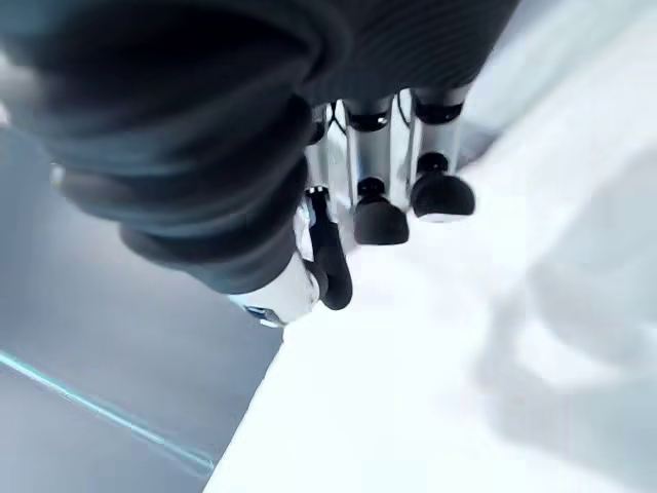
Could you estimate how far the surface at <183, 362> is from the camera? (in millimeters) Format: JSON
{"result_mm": 892}
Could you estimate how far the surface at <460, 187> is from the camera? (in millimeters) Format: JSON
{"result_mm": 121}
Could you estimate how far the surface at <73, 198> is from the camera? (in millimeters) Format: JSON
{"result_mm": 64}
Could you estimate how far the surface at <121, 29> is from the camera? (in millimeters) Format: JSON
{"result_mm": 43}
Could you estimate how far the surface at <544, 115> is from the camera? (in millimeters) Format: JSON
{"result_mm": 371}
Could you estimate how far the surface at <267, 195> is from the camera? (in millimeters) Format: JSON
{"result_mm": 73}
